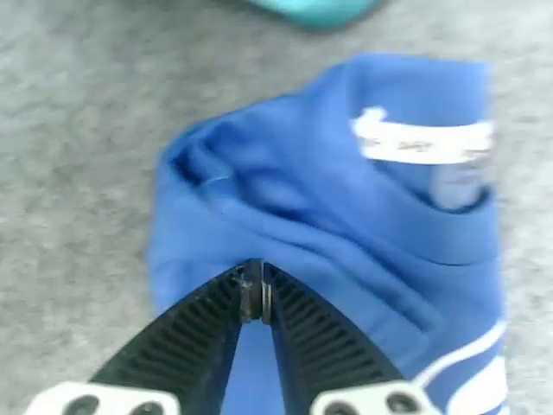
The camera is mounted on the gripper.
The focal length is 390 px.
range to the point at (137, 169) - 0.13 meters
viewer distance to the point at (178, 277) - 0.13 meters
extra depth of the point at (82, 356) over the point at (140, 51) - 0.03 meters
shallower of the point at (435, 69) and the point at (511, 296) - The point at (435, 69)
the point at (75, 67) observed depth - 0.12 meters
straight-line distance the point at (435, 69) to the point at (511, 296) - 0.10 meters
the point at (82, 356)–the point at (140, 51) distance - 0.11 meters
